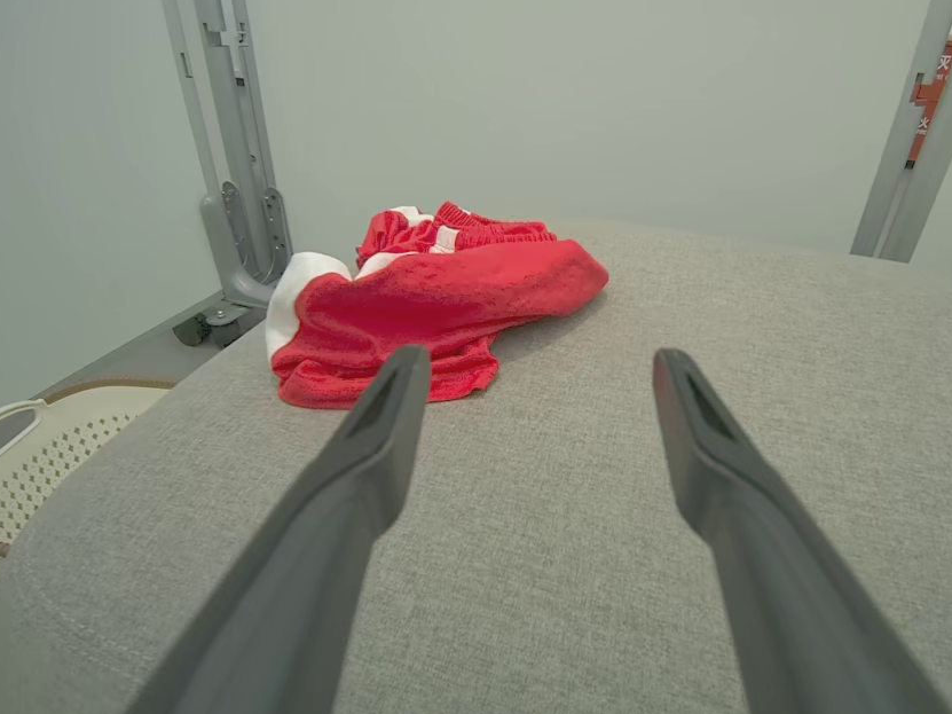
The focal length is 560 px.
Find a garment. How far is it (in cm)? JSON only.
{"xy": [464, 274], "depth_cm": 30.0}
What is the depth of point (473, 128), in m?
0.888
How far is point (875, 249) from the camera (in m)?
0.787
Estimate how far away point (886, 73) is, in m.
0.687
